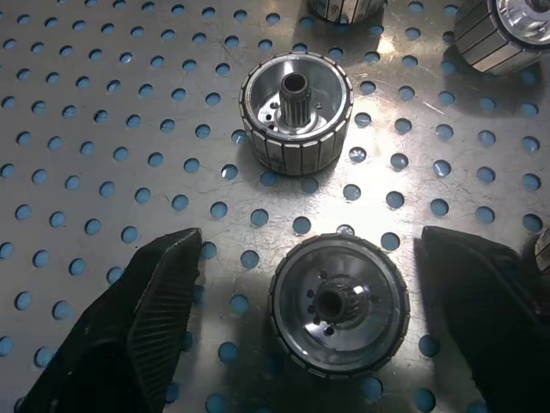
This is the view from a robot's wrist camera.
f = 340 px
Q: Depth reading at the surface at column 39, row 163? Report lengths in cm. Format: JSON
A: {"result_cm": 13.1}
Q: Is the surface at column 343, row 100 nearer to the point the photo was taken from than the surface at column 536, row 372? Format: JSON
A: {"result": false}
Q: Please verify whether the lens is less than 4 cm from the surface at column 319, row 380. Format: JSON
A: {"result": false}
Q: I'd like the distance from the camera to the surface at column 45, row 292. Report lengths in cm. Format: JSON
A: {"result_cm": 11.4}
